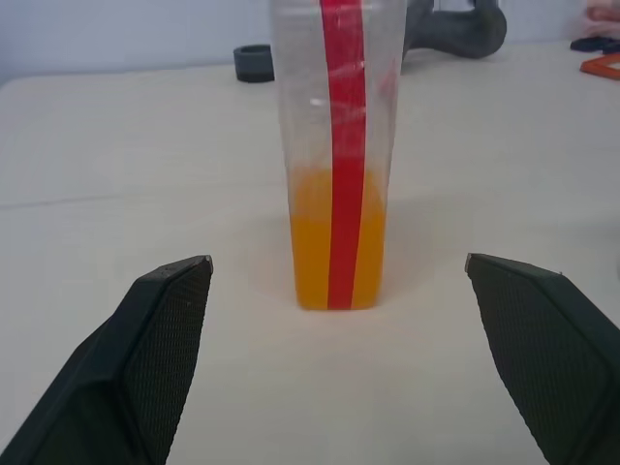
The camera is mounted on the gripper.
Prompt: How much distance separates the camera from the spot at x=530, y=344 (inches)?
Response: I'd say 3.0 inches.

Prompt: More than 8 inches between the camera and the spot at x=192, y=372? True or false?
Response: false

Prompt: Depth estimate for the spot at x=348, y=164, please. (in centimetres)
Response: I'd estimate 15.2 centimetres.

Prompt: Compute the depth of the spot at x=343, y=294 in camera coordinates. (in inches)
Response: Around 7.4 inches.

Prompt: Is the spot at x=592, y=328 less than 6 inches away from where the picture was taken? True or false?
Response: true

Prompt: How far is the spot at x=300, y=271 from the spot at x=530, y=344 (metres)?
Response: The distance is about 0.118 metres.

